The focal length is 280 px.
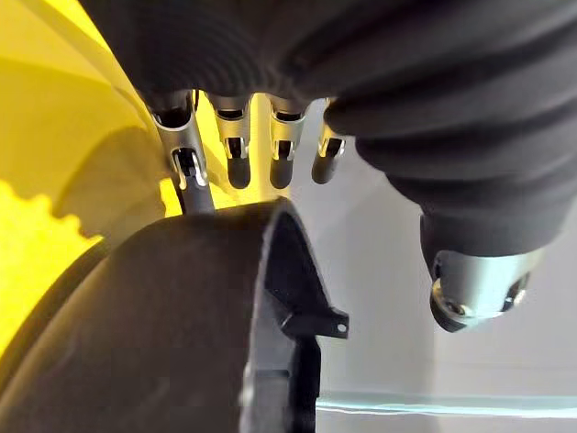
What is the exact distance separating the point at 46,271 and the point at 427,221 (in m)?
0.123

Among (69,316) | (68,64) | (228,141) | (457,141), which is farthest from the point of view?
(228,141)

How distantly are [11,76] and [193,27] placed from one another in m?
0.062

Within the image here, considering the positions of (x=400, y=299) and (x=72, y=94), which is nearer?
(x=72, y=94)

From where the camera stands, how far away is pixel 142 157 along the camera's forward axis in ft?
0.413

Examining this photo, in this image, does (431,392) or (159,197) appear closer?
(159,197)

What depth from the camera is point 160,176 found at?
0.136m

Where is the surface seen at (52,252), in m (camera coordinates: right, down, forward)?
(-0.079, 0.012, 0.094)

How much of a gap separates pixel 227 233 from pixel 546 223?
75 millimetres

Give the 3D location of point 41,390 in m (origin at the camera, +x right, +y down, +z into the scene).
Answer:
(-0.054, 0.038, 0.060)

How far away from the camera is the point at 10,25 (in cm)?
8.0

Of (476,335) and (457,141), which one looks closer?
(457,141)

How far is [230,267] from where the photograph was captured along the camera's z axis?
7.4 cm

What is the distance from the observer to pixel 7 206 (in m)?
0.082

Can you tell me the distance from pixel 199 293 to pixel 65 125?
0.077 m

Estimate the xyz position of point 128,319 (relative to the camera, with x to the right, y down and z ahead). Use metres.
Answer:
(-0.040, 0.026, 0.069)

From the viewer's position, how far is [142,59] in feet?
0.236

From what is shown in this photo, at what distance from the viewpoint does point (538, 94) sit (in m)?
0.046

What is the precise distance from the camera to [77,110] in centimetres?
10.0

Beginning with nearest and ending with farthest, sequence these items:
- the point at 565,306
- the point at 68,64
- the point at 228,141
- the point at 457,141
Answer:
the point at 457,141, the point at 68,64, the point at 228,141, the point at 565,306

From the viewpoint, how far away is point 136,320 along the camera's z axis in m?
0.068

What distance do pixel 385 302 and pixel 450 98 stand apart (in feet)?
2.115

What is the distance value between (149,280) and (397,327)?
2.120ft
